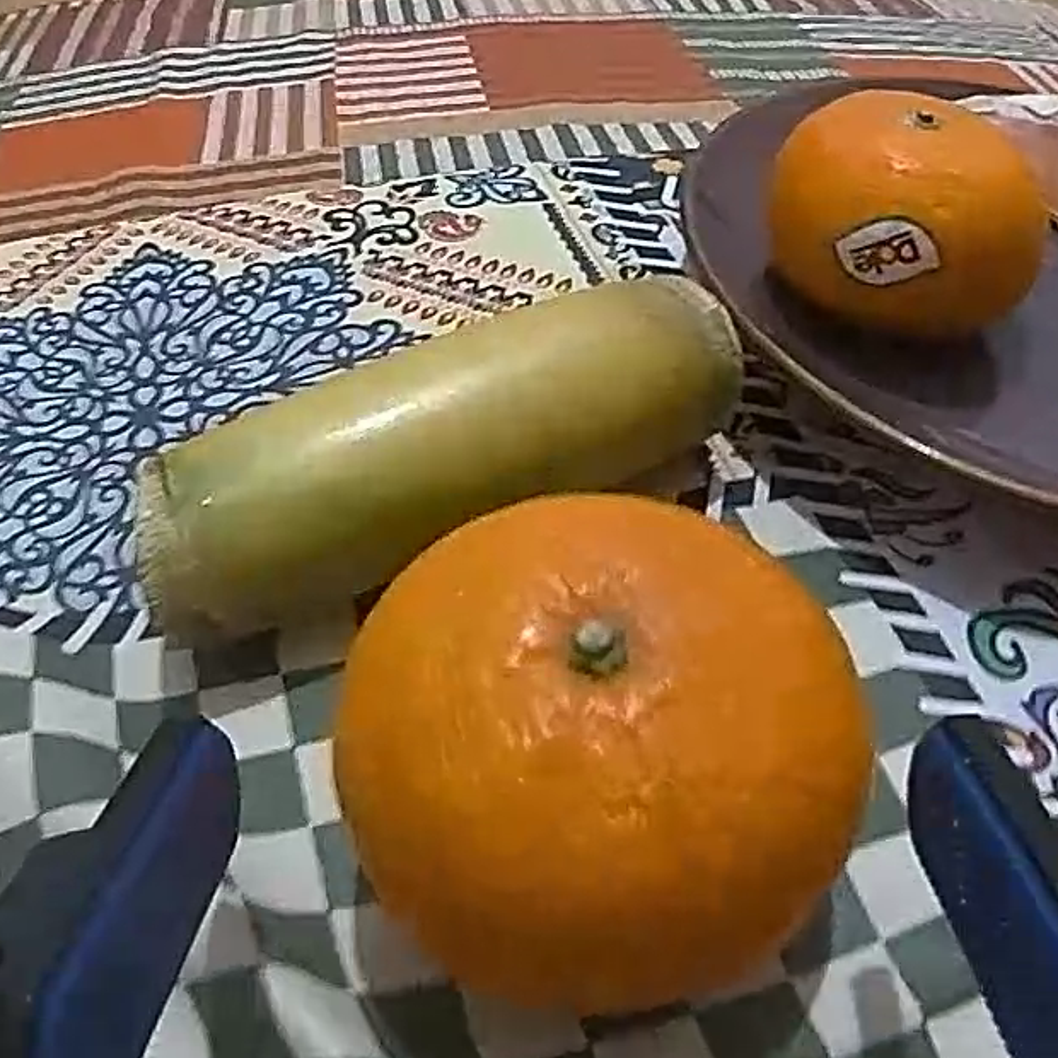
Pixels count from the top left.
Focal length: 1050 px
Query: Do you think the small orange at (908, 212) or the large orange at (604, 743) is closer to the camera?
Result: the large orange
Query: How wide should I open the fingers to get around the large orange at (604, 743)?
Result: 6.0 centimetres
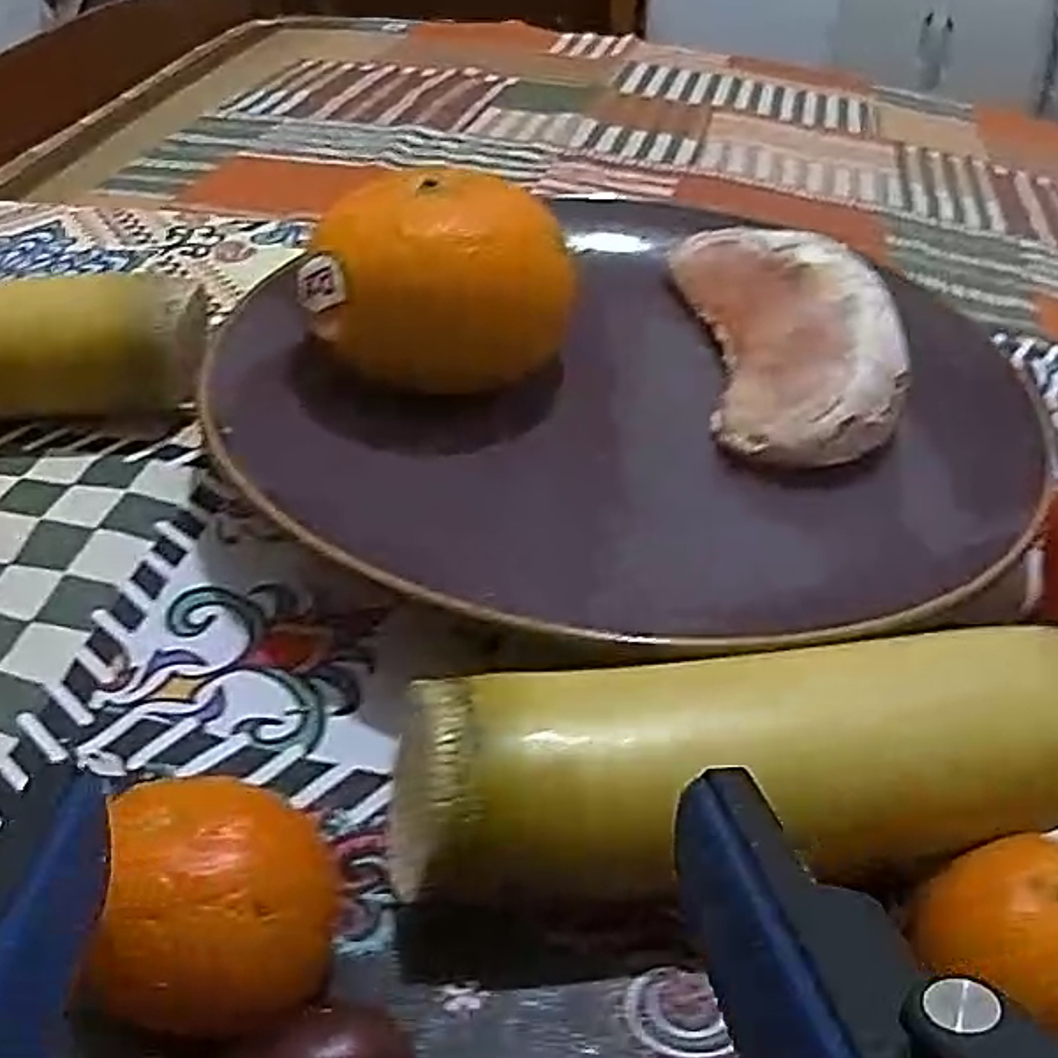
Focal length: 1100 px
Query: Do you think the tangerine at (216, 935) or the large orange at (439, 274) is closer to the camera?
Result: the tangerine
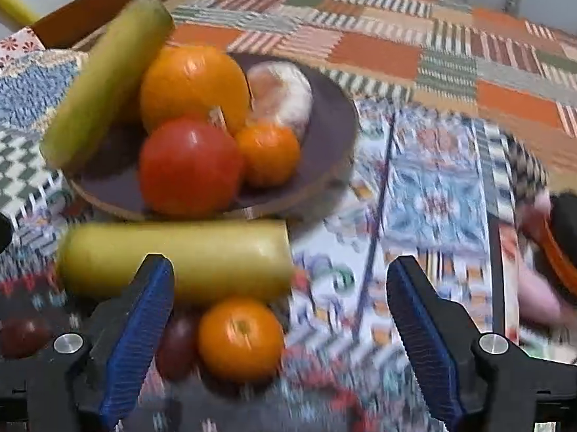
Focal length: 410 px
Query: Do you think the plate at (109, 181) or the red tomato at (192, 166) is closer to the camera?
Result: the red tomato
